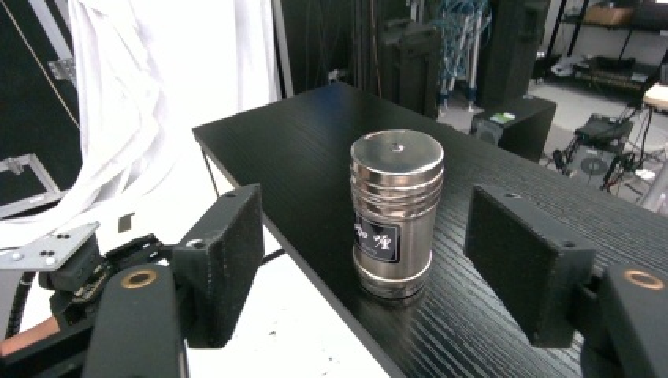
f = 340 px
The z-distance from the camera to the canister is 139 mm.
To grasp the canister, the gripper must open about 35 mm.
